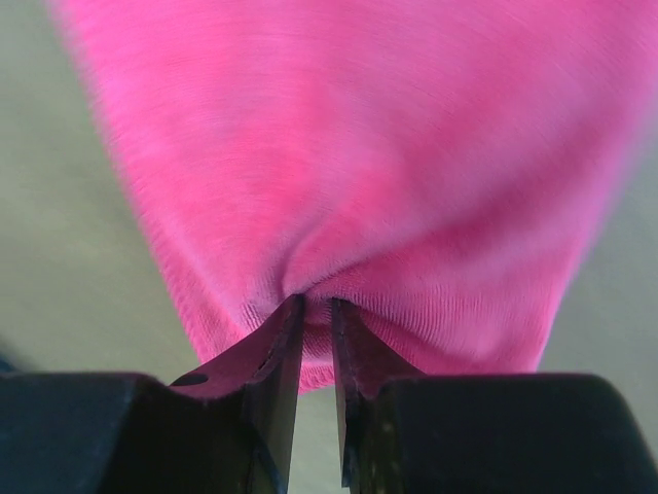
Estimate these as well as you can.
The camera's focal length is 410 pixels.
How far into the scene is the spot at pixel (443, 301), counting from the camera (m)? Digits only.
0.131
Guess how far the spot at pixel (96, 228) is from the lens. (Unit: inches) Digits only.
6.1
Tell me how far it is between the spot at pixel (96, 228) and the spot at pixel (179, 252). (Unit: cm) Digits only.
3.7
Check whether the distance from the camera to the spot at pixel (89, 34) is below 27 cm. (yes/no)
yes
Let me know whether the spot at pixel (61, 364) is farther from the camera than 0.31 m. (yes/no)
no
